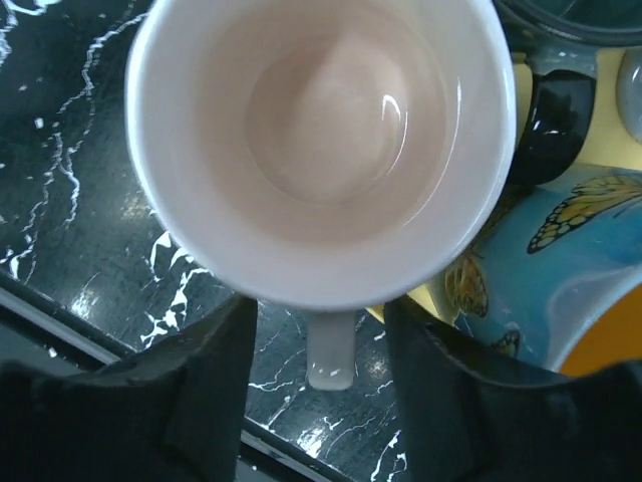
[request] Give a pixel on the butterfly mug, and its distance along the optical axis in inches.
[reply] column 562, row 241, 3.5 in
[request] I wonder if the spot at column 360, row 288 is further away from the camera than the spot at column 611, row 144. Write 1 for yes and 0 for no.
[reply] 0
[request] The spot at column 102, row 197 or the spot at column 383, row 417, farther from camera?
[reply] The spot at column 383, row 417
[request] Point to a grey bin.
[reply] Not in this picture
